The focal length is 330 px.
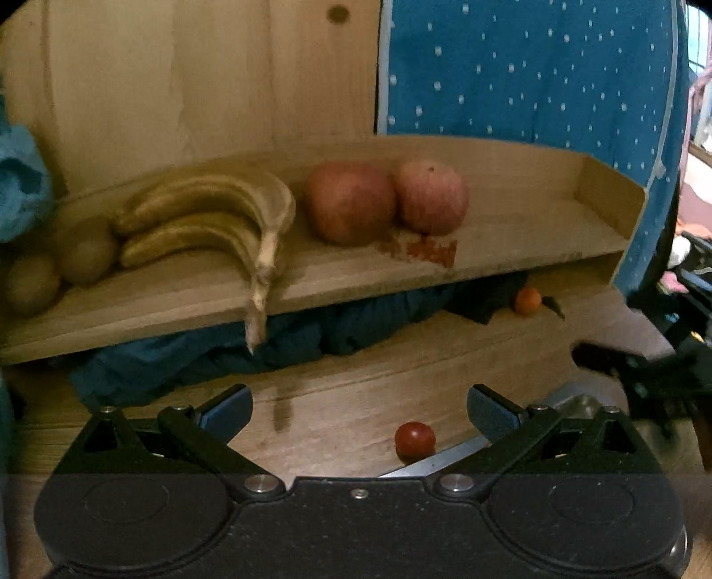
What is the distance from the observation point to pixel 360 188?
221mm

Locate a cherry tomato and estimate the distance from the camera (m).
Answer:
(414, 438), 0.188 m

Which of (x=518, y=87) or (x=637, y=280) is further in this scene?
(x=637, y=280)

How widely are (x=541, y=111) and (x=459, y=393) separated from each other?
0.32 m

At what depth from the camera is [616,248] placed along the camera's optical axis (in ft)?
0.97

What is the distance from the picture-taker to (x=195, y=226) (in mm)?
221

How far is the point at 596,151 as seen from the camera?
324mm

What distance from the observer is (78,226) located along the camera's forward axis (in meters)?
0.19

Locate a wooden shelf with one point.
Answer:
(511, 249)

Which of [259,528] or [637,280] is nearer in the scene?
[259,528]

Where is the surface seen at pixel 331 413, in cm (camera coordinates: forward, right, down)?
(22.1, -1.9, 7.3)

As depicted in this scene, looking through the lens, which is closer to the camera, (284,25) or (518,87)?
(284,25)

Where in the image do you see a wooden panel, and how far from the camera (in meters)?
[200,80], 0.195 meters

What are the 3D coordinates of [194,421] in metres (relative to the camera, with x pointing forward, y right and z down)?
(0.093, -0.052, 0.036)

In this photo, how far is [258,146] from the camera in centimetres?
24.7

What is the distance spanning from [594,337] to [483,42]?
307mm

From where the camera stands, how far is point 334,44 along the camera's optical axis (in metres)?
0.20

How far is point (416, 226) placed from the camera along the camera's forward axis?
0.26m

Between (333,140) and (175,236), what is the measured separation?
5.93 inches

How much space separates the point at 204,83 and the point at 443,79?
8.21 inches
